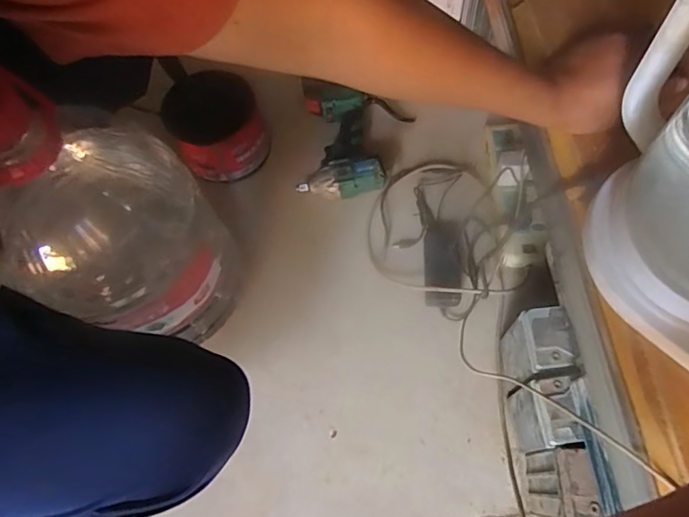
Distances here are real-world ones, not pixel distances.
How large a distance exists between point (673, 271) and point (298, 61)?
0.286 meters

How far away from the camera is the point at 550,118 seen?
16.61 inches

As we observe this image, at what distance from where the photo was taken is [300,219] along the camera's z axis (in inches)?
33.55

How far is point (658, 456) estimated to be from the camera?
333mm

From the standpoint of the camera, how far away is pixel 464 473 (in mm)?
671

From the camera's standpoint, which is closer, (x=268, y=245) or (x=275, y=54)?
(x=275, y=54)

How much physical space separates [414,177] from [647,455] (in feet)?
2.044

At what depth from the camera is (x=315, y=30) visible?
306 millimetres

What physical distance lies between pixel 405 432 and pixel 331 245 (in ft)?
1.043

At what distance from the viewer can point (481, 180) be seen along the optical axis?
2.813ft

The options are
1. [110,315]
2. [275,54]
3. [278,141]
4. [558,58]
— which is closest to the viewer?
[275,54]

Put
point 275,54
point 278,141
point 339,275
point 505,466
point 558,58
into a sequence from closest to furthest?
point 275,54
point 558,58
point 505,466
point 339,275
point 278,141

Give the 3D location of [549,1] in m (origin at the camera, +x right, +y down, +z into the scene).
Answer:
(0.228, -0.287, 0.536)

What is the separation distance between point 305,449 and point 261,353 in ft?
0.517

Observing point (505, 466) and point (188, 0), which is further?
point (505, 466)

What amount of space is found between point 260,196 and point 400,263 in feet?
0.881

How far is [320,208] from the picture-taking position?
33.95 inches

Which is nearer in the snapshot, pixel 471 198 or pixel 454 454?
pixel 454 454

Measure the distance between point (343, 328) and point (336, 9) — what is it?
553 mm

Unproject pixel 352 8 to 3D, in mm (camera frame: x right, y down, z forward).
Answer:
(5, -154, 307)

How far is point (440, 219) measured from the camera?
85.9 cm

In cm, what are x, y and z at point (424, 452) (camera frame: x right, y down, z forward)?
(11.3, 27.4, 69.6)

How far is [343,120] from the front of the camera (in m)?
0.880
